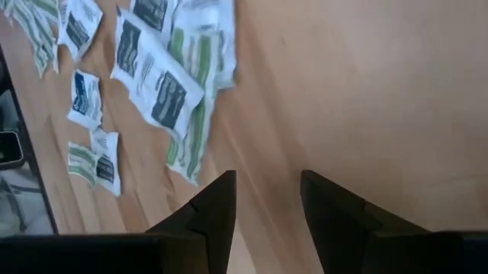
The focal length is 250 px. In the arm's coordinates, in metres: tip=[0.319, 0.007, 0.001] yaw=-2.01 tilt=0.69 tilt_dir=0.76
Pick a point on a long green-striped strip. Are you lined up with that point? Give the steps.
Long green-striped strip: at (199, 113)
Spot straight below the gripper: (280, 176)
Error right in the picture ≈ -0.046 m
Error up in the picture ≈ 0.029 m
Picture right, in the arm's axes = (cos(yaw), sin(yaw)) = (cos(-2.01), sin(-2.01)) = (-0.425, -0.905)
Picture up, in the arm's axes = (-sin(yaw), cos(yaw)) = (0.905, -0.425)
Move = error right · picture right + error up · picture up = -0.046 · (-0.425, -0.905) + 0.029 · (0.905, -0.425) = (0.046, 0.029) m
Target = tip + move = (0.319, 0.007) + (0.046, 0.029) = (0.365, 0.036) m
Length of the move = √(0.046² + 0.029²) = 0.054 m
Lined up (within 0.02 m)? 0.054 ≥ 0.02, so no
